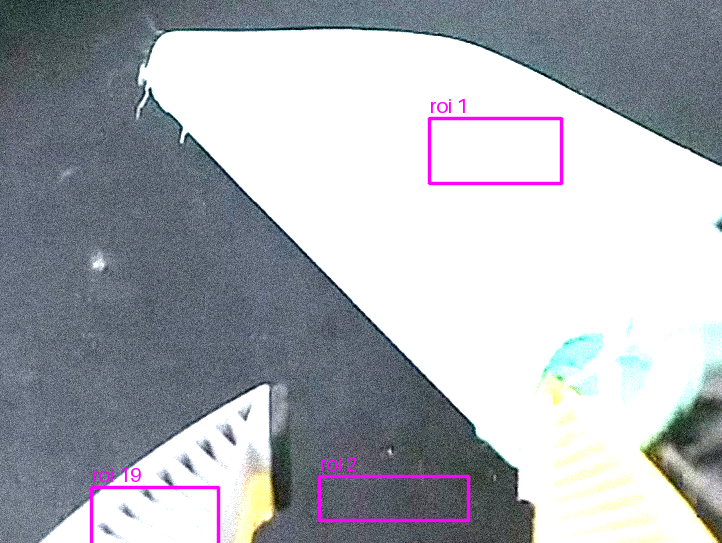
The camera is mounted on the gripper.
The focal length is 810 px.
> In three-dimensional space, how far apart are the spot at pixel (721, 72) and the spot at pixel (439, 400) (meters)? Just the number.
0.179
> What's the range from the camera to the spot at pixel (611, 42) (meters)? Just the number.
0.331
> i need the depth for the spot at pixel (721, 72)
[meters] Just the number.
0.323
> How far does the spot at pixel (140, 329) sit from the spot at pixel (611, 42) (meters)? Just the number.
0.215
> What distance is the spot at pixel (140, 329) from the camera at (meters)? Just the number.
0.260
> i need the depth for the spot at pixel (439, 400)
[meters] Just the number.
0.250
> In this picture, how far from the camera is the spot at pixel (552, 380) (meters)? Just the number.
0.116
